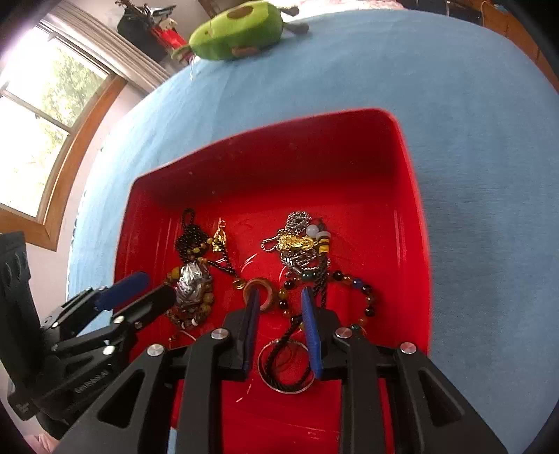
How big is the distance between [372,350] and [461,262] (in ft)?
0.380

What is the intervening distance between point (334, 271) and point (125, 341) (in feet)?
0.480

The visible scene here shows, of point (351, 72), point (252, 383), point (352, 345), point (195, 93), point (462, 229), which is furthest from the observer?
point (195, 93)

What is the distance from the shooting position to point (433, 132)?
0.141m

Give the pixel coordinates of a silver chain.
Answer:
(296, 223)

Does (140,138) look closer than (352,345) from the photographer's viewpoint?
No

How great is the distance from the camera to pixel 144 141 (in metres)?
0.350

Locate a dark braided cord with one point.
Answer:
(289, 334)

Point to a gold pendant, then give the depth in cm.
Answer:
(293, 243), 16.0 cm

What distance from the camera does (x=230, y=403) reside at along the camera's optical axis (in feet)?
0.515

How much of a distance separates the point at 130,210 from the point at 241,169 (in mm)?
131

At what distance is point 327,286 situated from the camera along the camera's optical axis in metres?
0.153

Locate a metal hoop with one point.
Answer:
[285, 392]

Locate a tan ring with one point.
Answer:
[260,293]

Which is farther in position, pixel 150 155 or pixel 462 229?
pixel 150 155

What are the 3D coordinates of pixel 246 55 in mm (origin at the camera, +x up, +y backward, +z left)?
(324, -274, 59)

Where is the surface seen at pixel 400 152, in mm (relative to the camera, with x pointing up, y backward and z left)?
(47, -98, -66)

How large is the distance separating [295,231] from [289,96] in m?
0.168

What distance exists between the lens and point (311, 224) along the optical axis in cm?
16.6

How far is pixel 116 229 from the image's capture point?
0.309 metres

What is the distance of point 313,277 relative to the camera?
155 millimetres

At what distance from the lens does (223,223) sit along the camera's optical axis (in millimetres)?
204
